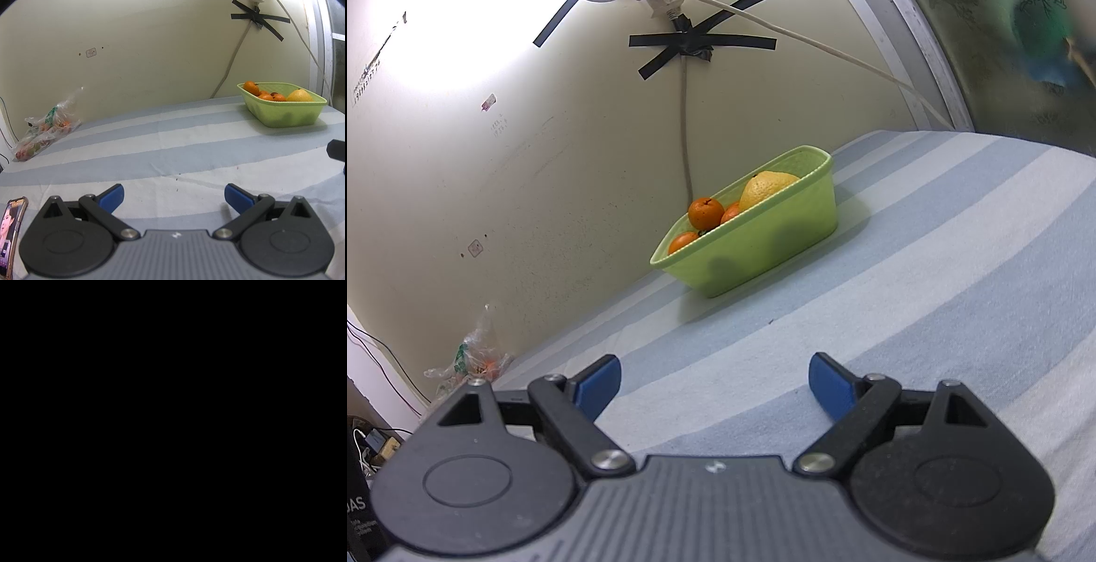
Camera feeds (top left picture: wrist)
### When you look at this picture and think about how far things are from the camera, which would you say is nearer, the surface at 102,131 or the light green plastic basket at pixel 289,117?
light green plastic basket at pixel 289,117

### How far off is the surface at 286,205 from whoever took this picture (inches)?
3.0

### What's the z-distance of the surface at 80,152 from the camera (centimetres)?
30.2

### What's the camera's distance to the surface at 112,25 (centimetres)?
32.7

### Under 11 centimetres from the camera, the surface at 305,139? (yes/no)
no

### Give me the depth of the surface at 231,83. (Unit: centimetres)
45.1

